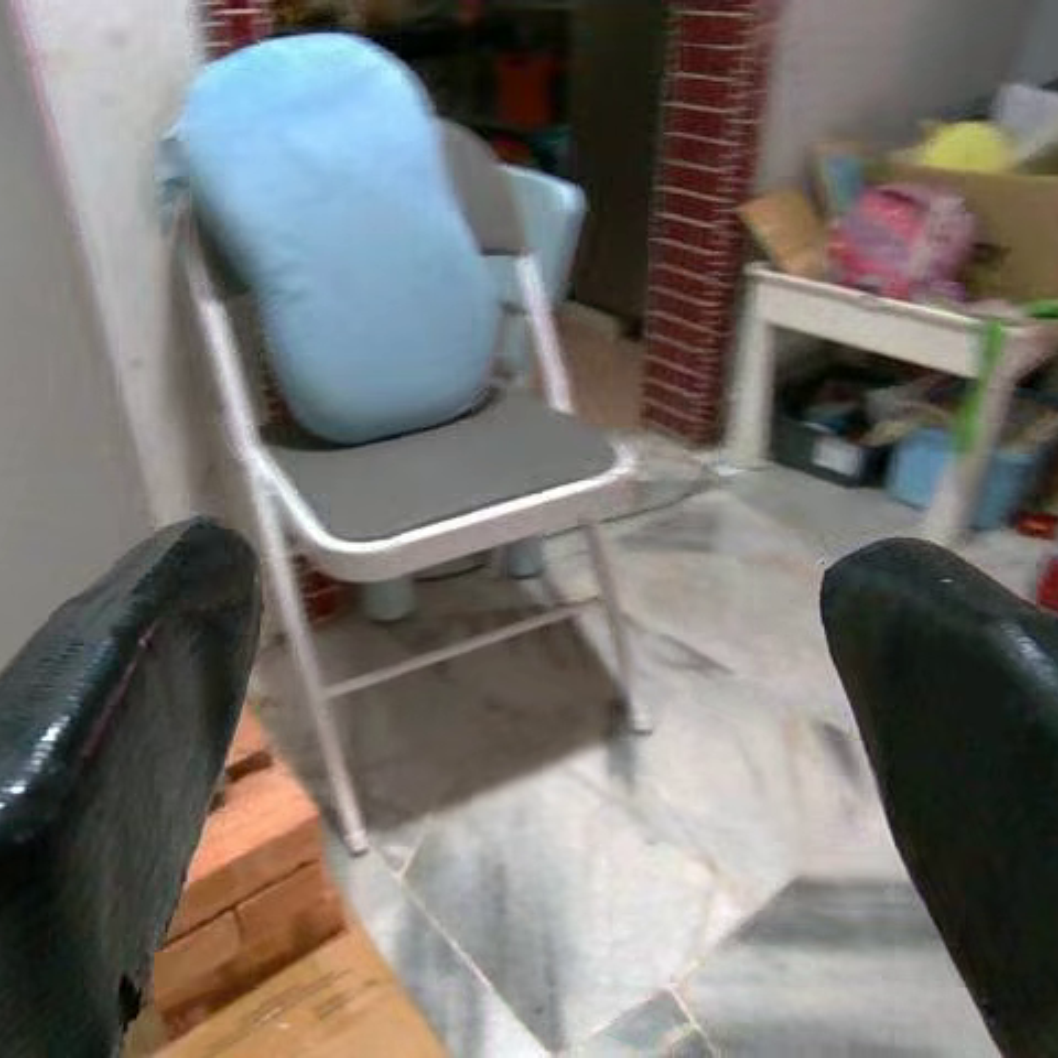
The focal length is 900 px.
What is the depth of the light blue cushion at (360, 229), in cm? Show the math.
Real size: about 26.6 cm
Opposite edges: (238, 272), (452, 198)
Apparent size = sqrt((452 - 238)^2 + (272 - 198)^2) = 226 px
Distance from the camera = focal length * real size / apparent size = 900 * 26.6 / 226 = 105.9 cm
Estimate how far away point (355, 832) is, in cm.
103.3
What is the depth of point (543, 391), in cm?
118.2
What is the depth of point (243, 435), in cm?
100.7
